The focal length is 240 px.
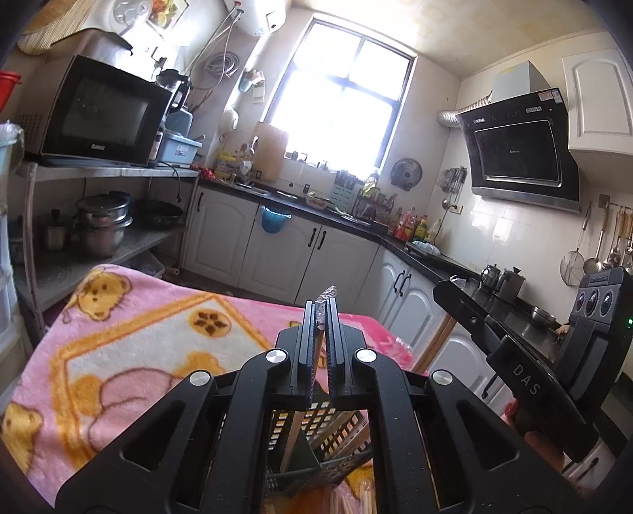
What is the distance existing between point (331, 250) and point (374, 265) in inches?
11.91

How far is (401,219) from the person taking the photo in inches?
70.92

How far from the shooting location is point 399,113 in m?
1.888

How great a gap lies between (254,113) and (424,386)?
7.041 ft

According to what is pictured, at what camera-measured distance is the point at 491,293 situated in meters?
0.999

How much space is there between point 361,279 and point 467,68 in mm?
2354

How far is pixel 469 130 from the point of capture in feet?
4.038

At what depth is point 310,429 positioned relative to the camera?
0.219 meters

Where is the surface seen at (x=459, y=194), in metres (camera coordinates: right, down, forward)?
(1.141, -0.458, 1.668)

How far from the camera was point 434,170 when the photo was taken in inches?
78.83

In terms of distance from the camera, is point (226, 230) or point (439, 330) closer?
point (439, 330)

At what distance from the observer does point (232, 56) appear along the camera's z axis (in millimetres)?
1259

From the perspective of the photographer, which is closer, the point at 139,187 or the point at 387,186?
the point at 139,187

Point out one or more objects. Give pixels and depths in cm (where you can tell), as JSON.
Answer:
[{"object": "dark perforated utensil basket", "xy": [336, 435], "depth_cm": 21.5}, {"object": "wooden chopstick", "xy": [317, 348]}, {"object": "pink bear-print blanket", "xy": [139, 348], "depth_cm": 29.4}]

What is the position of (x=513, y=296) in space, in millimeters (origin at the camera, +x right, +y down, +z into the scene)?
(977, 220, 900)

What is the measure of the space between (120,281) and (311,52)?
2.435m

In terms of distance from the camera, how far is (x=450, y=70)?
1744mm

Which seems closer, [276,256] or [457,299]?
[457,299]
